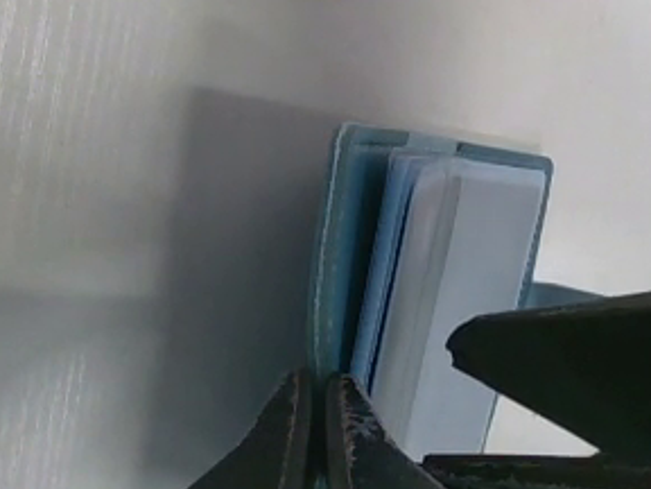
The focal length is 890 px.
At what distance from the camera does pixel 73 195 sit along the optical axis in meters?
0.139

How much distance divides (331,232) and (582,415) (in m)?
0.083

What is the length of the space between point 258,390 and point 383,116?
6.7cm

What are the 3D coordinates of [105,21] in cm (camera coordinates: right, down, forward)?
(-3.3, -3.4, 13.6)

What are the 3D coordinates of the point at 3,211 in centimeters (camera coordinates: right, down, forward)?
(-4.7, -0.5, 13.0)

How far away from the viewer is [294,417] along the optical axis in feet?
0.390

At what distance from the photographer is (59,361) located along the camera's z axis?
0.145 metres

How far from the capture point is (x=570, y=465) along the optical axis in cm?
14.0

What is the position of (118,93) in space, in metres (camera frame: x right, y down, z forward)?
(-0.033, -0.024, 0.141)

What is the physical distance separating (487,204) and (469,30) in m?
0.045

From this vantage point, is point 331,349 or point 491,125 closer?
point 331,349

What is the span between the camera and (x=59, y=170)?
136mm

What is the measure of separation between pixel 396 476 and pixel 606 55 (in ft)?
0.752

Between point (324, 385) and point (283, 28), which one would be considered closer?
point (324, 385)

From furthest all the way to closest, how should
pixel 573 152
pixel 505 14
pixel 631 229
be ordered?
pixel 631 229, pixel 573 152, pixel 505 14

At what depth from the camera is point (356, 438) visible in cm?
11.0

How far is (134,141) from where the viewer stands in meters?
0.146

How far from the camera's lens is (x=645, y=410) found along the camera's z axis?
0.594ft

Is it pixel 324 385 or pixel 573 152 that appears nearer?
pixel 324 385

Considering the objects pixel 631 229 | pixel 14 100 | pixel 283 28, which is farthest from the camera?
pixel 631 229

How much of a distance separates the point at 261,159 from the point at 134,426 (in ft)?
0.182

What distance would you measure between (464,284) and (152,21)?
0.382ft

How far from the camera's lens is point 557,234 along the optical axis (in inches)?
11.67
